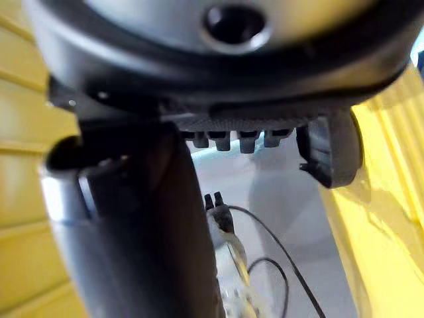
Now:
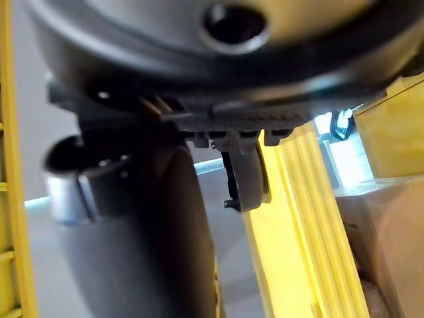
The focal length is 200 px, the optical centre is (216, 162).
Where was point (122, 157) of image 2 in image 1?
on the gripper
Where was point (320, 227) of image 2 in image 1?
out of view
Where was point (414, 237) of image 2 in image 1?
out of view
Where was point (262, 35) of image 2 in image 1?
moved
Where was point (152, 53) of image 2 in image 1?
moved
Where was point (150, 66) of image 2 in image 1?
moved
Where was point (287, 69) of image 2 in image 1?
on the gripper
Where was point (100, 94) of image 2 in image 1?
on the gripper
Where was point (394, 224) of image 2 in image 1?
out of view
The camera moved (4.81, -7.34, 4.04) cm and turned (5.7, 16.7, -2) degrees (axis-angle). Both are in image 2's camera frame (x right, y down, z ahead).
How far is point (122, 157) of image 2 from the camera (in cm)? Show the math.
In image 1: it moves with the camera, so can't triangulate
Depth by eye ~ 4.8 cm
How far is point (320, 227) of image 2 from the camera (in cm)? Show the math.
In image 1: out of view, so can't triangulate
Depth by eye ~ 18.4 cm
